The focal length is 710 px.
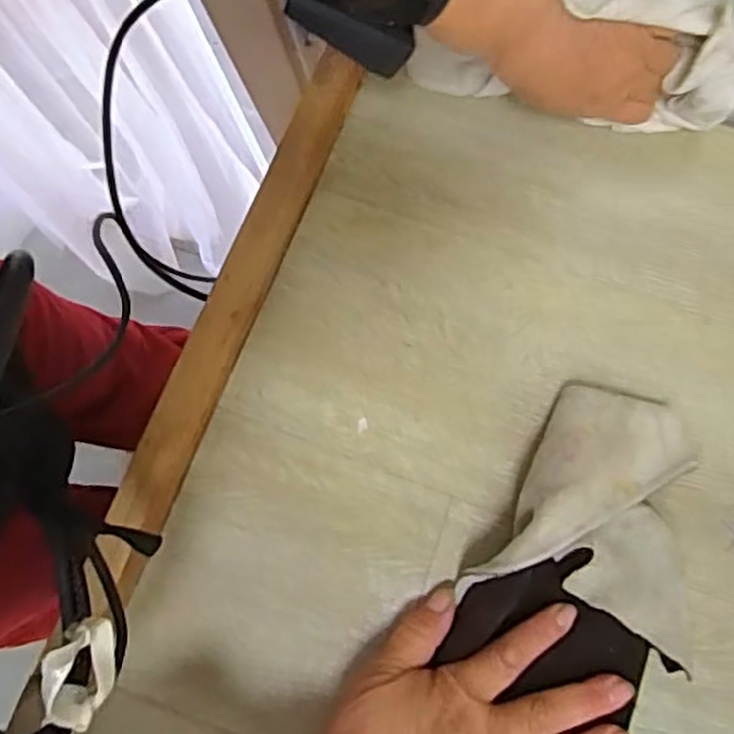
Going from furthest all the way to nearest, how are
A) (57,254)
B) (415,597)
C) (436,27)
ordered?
(57,254)
(415,597)
(436,27)

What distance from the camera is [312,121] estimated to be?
43.3cm

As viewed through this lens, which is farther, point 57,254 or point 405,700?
point 57,254

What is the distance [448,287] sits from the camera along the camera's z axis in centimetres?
44.9

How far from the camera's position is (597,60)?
1.194 ft

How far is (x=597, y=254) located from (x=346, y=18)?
0.713 feet

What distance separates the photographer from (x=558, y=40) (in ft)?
1.153

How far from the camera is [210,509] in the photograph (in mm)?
446

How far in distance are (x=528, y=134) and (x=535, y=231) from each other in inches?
2.73

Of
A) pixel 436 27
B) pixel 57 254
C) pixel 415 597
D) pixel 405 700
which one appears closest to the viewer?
pixel 436 27

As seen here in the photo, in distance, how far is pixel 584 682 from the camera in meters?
0.398

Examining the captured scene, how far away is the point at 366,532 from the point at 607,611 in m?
0.140

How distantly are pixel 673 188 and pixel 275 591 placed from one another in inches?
13.72

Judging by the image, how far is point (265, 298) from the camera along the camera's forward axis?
462 mm

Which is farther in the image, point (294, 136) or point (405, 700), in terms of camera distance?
point (294, 136)

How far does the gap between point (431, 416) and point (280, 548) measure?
115 mm

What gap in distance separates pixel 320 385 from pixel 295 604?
4.83 inches

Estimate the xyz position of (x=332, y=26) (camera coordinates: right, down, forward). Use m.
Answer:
(-0.018, -0.172, 0.338)

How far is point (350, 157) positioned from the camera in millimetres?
470

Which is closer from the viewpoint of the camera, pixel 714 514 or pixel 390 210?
pixel 714 514

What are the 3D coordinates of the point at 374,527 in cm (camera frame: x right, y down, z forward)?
(0.6, 9.0, 43.4)

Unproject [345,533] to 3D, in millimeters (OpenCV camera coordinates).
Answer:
(-11, 93, 436)

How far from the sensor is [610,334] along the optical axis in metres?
0.433
